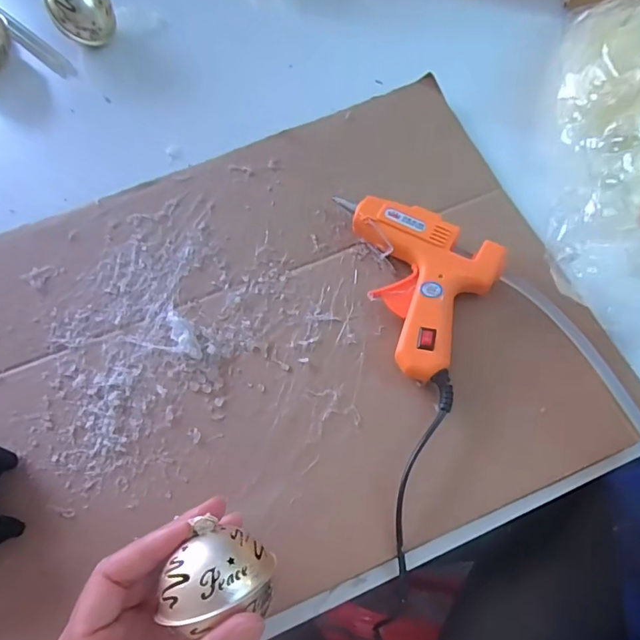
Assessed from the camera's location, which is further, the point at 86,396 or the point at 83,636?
the point at 86,396

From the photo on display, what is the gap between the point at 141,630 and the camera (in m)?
0.236

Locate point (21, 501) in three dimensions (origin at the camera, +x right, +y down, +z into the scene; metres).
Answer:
(-0.196, 0.119, 0.315)

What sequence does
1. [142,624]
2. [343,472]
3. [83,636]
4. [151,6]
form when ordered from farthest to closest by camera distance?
[151,6], [343,472], [142,624], [83,636]

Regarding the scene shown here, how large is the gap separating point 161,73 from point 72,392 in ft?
1.045

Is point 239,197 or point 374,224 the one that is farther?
point 239,197

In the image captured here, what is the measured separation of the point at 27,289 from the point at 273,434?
0.221 meters

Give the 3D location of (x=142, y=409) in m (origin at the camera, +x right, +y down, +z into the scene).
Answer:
(-0.123, 0.063, 0.336)

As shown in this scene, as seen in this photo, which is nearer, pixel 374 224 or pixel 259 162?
pixel 374 224

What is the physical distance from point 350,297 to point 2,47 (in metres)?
0.405

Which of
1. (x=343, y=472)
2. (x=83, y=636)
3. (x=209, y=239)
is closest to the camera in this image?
(x=83, y=636)

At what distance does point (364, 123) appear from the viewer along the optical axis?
0.417 metres

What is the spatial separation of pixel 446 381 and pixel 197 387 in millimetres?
172

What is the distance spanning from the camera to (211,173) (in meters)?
0.413

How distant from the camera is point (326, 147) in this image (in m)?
0.410

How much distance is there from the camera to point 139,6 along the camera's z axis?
1.625 ft

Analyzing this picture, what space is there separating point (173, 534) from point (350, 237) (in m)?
0.244

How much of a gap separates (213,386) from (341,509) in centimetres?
12.2

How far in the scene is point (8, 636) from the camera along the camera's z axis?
284 mm

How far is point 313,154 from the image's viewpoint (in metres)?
0.409

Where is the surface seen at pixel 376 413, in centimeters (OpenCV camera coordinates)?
(3.8, 6.3, 32.2)

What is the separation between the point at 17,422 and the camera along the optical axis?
13.18 inches

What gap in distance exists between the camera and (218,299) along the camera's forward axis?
0.367 metres
